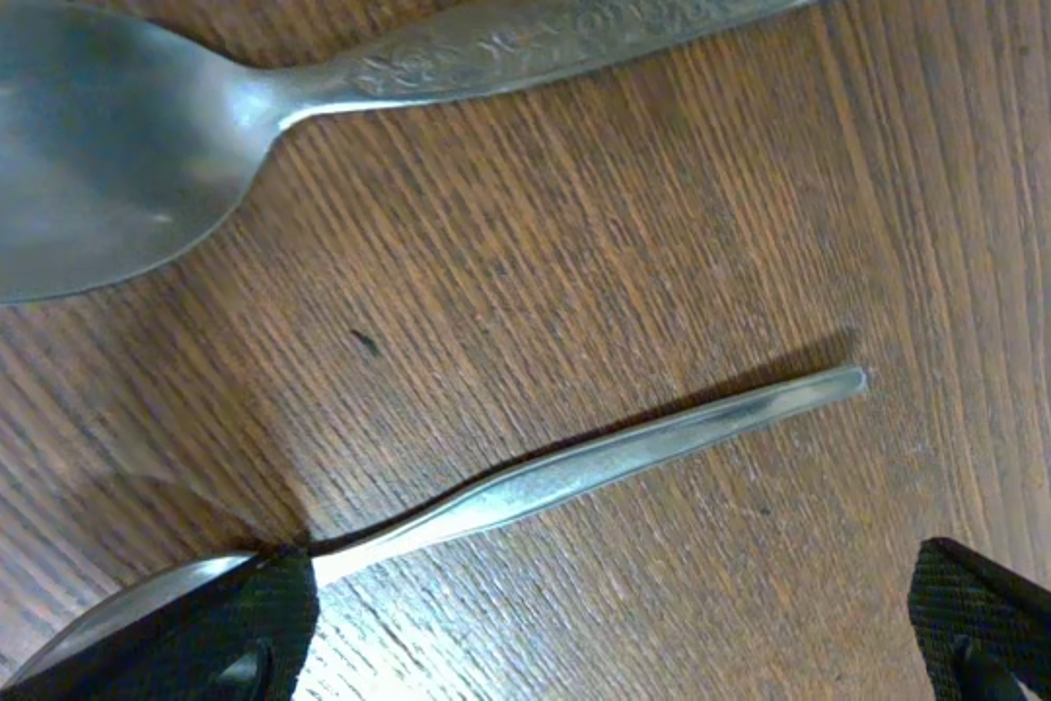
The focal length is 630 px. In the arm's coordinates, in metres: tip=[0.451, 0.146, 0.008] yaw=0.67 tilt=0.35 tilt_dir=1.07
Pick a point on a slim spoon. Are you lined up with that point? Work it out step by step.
Slim spoon: at (616, 458)
Where the gripper would land: (578, 510)
Offset right in the image ≈ 0.007 m
Offset up in the image ≈ 0.010 m
Image right, in the arm's axes = (cos(yaw), sin(yaw)) = (cos(0.67), sin(0.67)) = (0.784, 0.621)
Image up, in the arm's axes = (-sin(yaw), cos(yaw)) = (-0.621, 0.784)
Move = offset right * image right + offset up * image up = 0.007 * (0.784, 0.621) + 0.010 * (-0.621, 0.784) = (-0.001, 0.012) m
New position = tip + move = (0.451, 0.146) + (-0.001, 0.012) = (0.450, 0.158) m
Length of the move = sqrt((-0.001)^2 + 0.012^2) = 0.012 m
Lined up (within 0.02 m)? 0.012 < 0.02, so yes
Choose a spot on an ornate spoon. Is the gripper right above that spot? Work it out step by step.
Ornate spoon: at (127, 145)
Where the gripper would land: (578, 510)
Offset right in the image ≈ -0.053 m
Offset up in the image ≈ 0.061 m
Image right, in the arm's axes = (cos(yaw), sin(yaw)) = (cos(0.67), sin(0.67)) = (0.784, 0.621)
Image up, in the arm's axes = (-sin(yaw), cos(yaw)) = (-0.621, 0.784)
Move = offset right * image right + offset up * image up = -0.053 * (0.784, 0.621) + 0.061 * (-0.621, 0.784) = (-0.079, 0.015) m
New position = tip + move = (0.451, 0.146) + (-0.079, 0.015) = (0.372, 0.161) m
Length of the move = sqrt((-0.079)^2 + 0.015^2) = 0.080 m
Lined up (within 0.02 m)? 0.080 >= 0.02, so no
